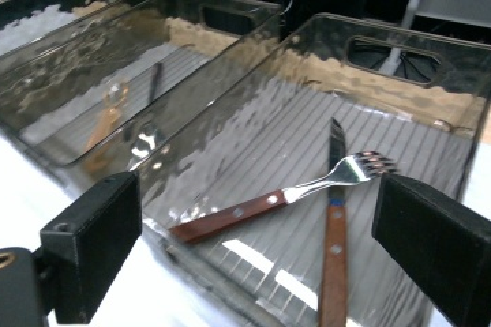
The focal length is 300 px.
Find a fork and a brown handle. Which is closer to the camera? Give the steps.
Fork: pixel (363, 166), depth ~ 23.8 cm
Brown handle: pixel (333, 304), depth ~ 17.4 cm
Depths: 17.4 < 23.8
Answer: brown handle
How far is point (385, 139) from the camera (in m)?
0.272
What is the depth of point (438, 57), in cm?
25.1
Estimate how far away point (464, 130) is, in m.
0.213
